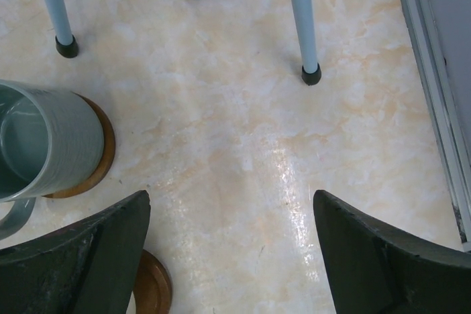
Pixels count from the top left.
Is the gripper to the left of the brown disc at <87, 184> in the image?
no

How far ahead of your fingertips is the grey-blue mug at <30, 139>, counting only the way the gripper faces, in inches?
approx. 4.6 inches

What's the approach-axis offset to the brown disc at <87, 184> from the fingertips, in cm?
approx. 8.5 centimeters

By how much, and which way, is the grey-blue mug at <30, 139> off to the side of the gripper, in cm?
left by 20.3 centimeters

